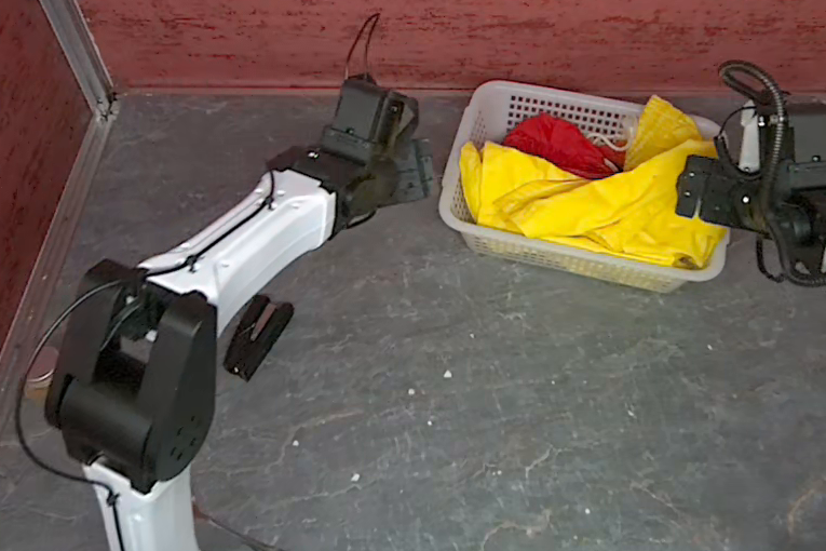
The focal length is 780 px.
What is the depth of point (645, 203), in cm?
92.5
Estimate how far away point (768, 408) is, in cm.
92.3
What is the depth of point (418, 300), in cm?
100.6
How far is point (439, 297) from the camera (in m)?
1.013
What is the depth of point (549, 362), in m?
0.956
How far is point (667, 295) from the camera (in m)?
1.013
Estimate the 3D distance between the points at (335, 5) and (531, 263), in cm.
46.8
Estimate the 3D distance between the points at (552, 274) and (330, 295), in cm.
29.0
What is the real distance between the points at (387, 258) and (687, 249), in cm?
38.5
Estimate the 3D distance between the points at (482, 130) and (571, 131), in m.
0.127
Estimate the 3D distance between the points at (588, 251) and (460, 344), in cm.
19.5
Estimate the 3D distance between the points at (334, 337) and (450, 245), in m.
0.199
